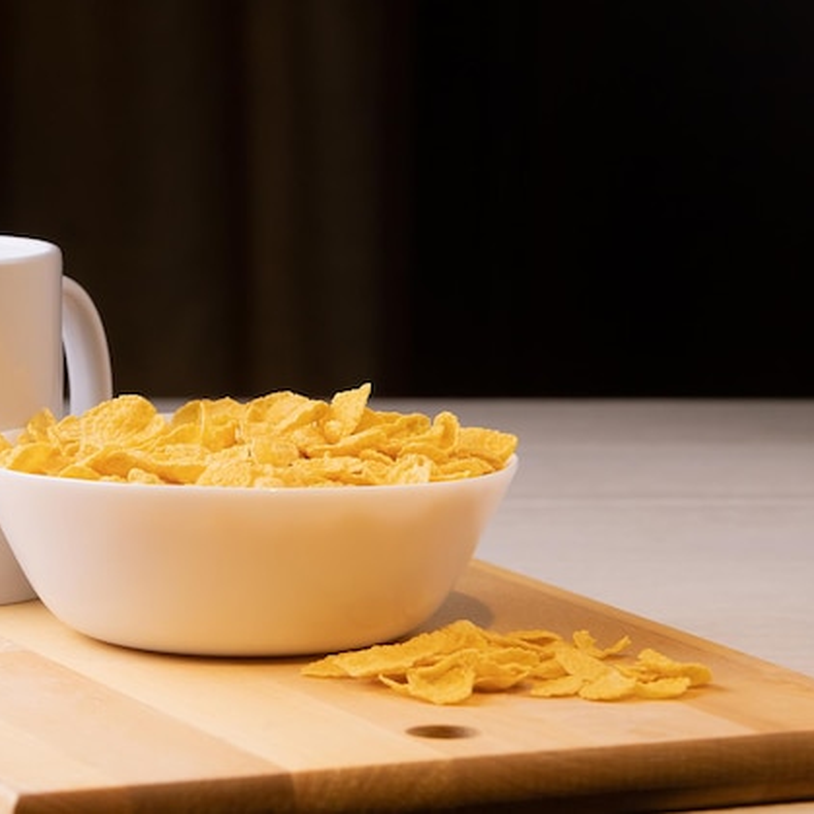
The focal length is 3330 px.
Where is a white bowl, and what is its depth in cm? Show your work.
Position in the image: (239, 556)
Edge pixels: (14, 552), (469, 560)
Apparent span = √((469 − 14)² + (560 − 552)²) = 455 px
Physical span ≈ 11.5 cm
Distance = focal length × physical span / apparent span = 3330 × 11.5 / 455 = 84.2 cm
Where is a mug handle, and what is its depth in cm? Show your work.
Position in the image: (84, 348)
Edge pixels: (70, 278), (92, 405)
Apparent span = √((92 − 70)² + (405 − 278)²) = 129 px
Physical span ≈ 3.7 cm
Distance = focal length × physical span / apparent span = 3330 × 3.7 / 129 = 95.5 cm
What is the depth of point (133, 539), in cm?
83.6
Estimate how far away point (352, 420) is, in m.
0.880
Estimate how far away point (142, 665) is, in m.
0.843
